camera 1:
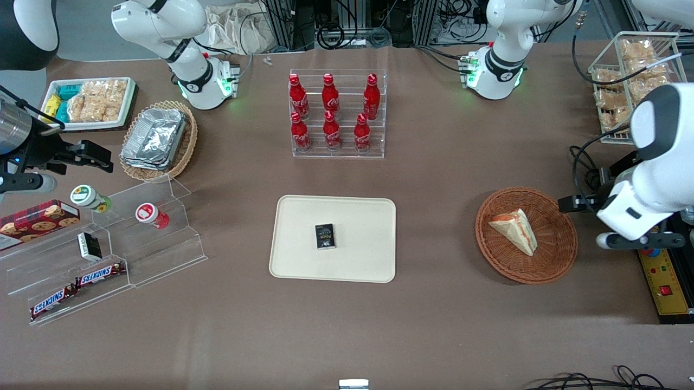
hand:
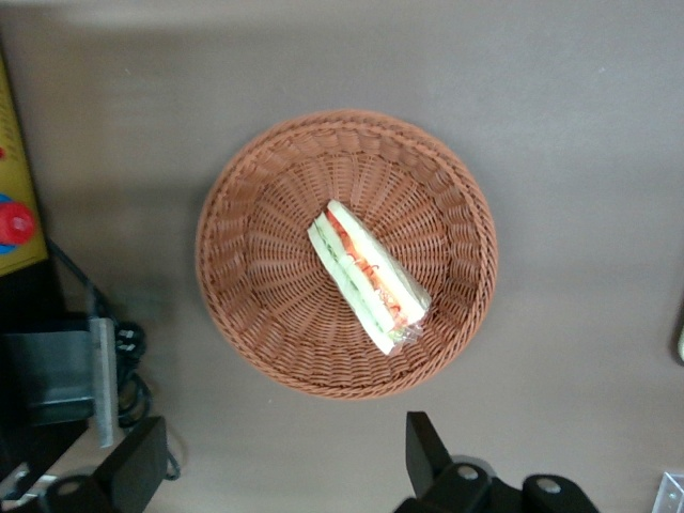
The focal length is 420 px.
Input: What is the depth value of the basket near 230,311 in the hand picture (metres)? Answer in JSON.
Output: {"estimate_m": 0.436}
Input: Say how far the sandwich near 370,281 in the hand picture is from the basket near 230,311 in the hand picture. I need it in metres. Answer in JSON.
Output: {"estimate_m": 0.164}
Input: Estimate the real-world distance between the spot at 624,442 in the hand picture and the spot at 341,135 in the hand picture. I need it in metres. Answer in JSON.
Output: {"estimate_m": 0.505}
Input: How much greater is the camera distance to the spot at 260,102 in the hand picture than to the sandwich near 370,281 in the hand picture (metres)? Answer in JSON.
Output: {"estimate_m": 0.054}
